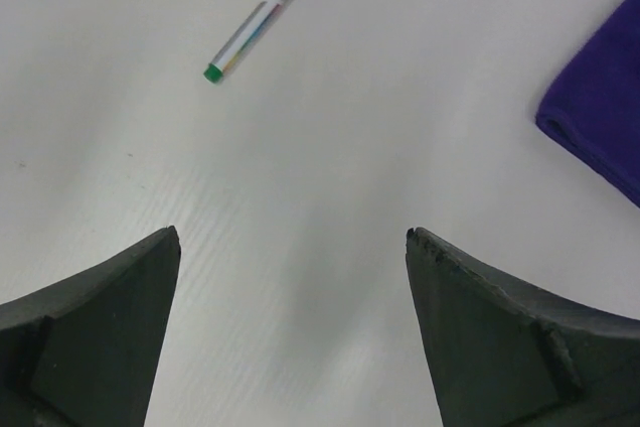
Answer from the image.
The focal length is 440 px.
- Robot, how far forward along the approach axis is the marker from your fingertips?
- 16.8 cm
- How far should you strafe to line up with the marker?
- 1.4 cm left
